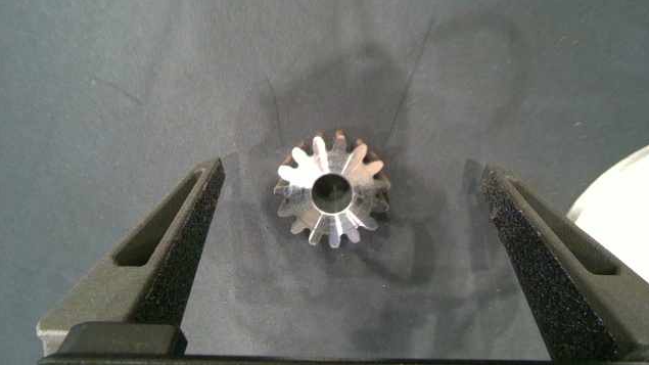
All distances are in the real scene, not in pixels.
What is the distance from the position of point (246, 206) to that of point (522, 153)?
0.122 metres

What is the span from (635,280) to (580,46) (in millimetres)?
101

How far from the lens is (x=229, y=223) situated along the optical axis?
15.0 centimetres

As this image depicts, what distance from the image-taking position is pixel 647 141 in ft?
0.454

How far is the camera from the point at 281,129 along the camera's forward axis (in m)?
0.140

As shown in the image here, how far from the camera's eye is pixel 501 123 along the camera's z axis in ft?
0.452

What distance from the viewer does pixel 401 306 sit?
0.520 ft

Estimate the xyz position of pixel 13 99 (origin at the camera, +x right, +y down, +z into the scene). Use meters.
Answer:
(-0.132, -0.035, 0.140)

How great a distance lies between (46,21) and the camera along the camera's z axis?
133mm

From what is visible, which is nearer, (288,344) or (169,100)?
(169,100)

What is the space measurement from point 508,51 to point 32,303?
247 millimetres

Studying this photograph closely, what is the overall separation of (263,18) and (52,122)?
0.332ft

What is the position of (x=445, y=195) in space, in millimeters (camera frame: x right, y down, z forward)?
(53, 6, 145)

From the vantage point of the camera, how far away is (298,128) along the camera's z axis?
140 mm

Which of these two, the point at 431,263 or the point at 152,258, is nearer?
the point at 152,258

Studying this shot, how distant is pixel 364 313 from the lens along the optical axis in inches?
6.30

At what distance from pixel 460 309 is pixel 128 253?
144 mm

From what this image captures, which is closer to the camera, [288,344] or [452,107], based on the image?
[452,107]

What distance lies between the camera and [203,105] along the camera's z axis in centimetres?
13.9

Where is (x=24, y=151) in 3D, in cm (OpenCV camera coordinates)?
(-13.3, -1.4, 14.5)
